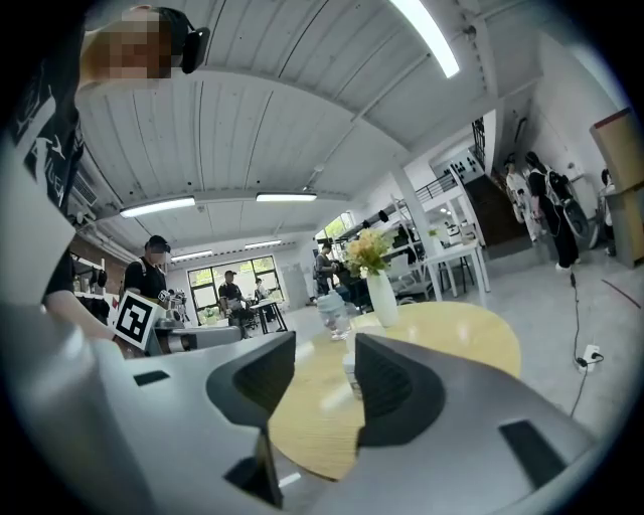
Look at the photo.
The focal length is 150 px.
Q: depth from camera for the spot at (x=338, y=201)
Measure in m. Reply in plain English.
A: The distance from the camera to the spot at (x=338, y=201) is 3.71 m.
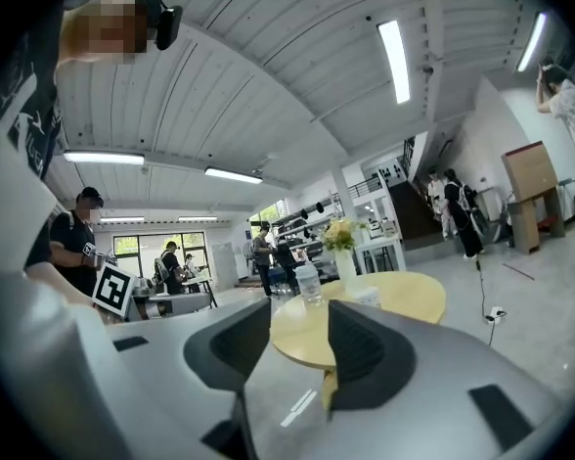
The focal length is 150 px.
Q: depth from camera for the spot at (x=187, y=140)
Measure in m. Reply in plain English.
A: The distance from the camera to the spot at (x=187, y=140) is 1.86 m.
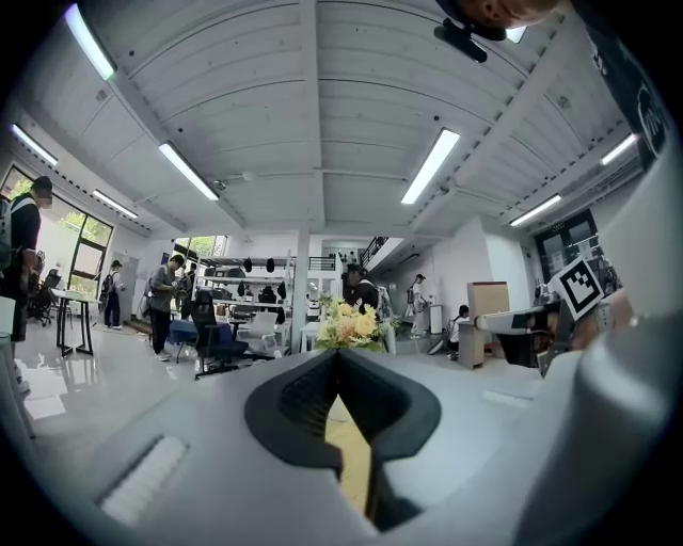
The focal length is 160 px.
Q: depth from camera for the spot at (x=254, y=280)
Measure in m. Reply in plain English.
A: The distance from the camera to the spot at (x=254, y=280) is 2.68 m.
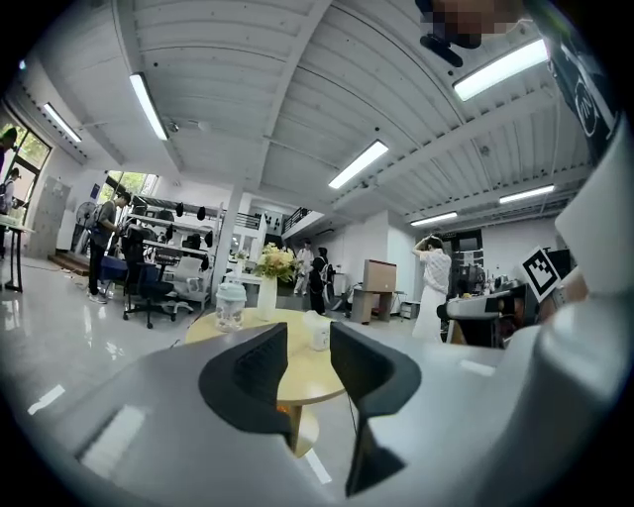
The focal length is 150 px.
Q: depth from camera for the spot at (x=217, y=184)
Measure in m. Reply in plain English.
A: The distance from the camera to the spot at (x=217, y=184) is 2.97 m.
